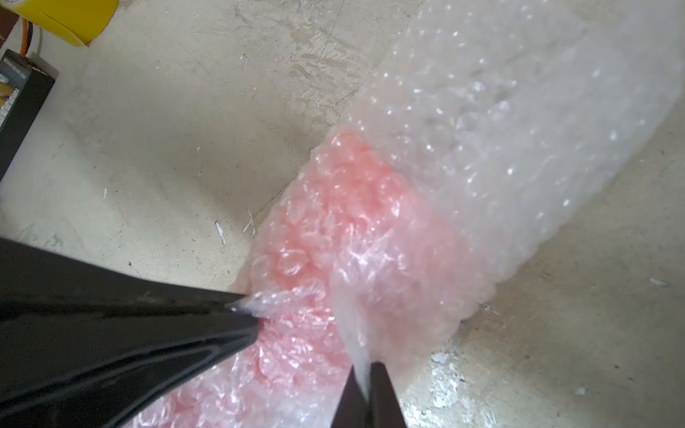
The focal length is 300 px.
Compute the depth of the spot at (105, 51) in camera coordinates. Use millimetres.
I'd estimate 311 millimeters.

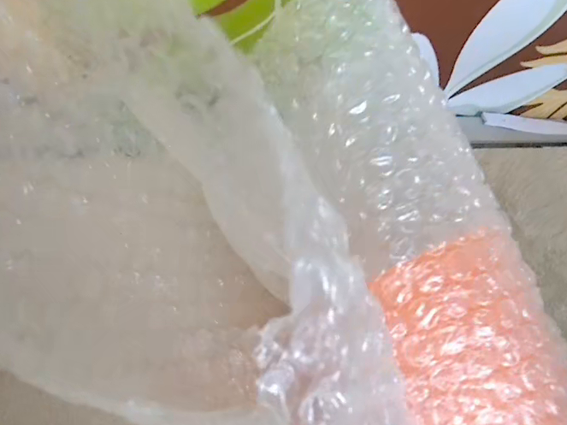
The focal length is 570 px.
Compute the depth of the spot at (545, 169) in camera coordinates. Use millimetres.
I'd estimate 416 millimeters.

